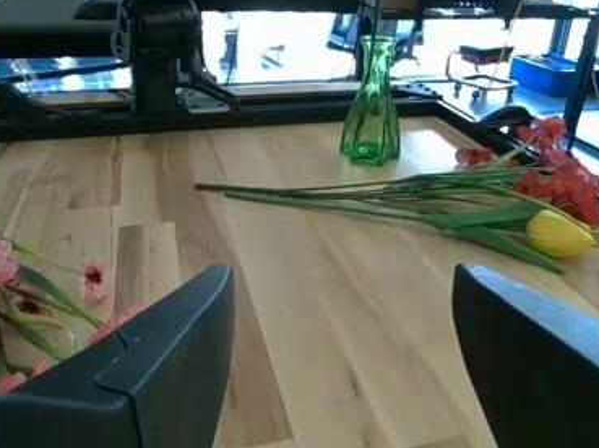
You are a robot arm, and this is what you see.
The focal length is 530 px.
Operator: In the image, is the green vase up or down from the green leaf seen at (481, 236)?
Robot: up
Operator: Compared with the green vase, which side is the yellow bloom on in the image, left or right?
Robot: right
Operator: For the yellow bloom to reach the green vase, which vertical direction in the image does it need to move?
Robot: up
